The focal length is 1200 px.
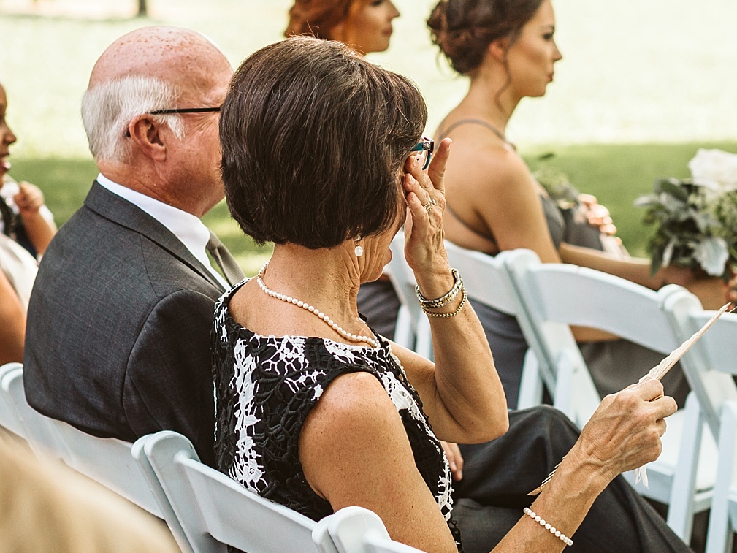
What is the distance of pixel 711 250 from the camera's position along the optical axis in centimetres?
402

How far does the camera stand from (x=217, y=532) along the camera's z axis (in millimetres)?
2209

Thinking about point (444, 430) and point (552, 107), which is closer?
point (444, 430)

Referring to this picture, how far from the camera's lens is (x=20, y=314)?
348cm

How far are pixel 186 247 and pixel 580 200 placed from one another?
2.41 m

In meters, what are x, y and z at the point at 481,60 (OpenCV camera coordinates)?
(0.42, -0.80, 4.43)

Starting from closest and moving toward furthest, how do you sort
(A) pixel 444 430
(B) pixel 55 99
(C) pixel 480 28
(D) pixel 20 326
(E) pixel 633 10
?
(A) pixel 444 430
(D) pixel 20 326
(C) pixel 480 28
(B) pixel 55 99
(E) pixel 633 10

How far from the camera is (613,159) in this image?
48.4 feet

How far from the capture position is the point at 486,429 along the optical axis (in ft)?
8.22

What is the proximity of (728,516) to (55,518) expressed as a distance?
2.49 meters

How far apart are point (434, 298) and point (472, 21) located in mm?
2208

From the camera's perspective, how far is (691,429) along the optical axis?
123 inches

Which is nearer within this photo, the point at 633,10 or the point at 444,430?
the point at 444,430

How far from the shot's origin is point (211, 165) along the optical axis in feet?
9.10

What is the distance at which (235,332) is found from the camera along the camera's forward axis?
7.26ft

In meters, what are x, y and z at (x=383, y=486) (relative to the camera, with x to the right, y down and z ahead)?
(0.03, 0.34, 1.98)

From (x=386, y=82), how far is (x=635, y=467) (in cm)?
82

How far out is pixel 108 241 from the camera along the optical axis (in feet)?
8.44

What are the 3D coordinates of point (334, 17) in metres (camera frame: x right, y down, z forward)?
(-0.14, -1.06, 4.91)

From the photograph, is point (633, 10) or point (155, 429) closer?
point (155, 429)

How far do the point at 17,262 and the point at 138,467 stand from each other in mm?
1531

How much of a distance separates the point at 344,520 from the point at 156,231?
1040 millimetres

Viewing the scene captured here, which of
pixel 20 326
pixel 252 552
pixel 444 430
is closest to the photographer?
pixel 252 552
